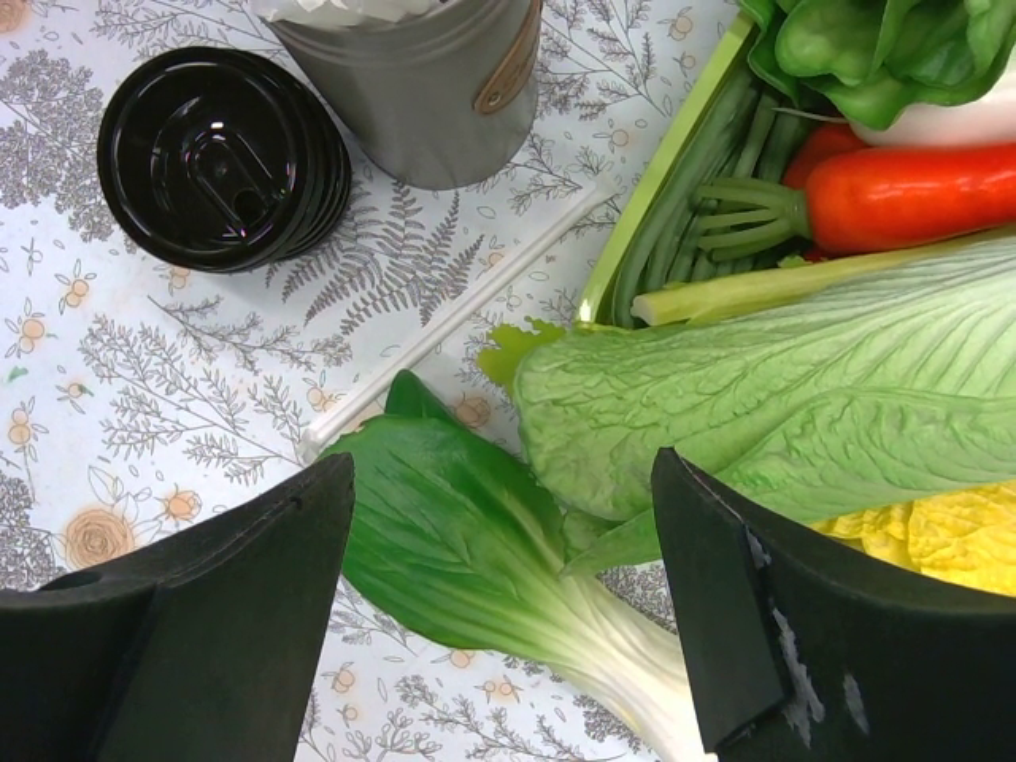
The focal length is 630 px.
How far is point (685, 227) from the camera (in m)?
0.304
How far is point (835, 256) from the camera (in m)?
0.269
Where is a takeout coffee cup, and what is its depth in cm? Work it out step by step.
Position in the image: (224, 162)
Opposite edges: (223, 50), (223, 272)
Apparent span = 272 - 50 = 222 px
True span ~ 8.9 cm
Depth = focal length * true span / apparent span = 630 * 8.9 / 222 = 25.3 cm
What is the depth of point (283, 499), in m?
0.111
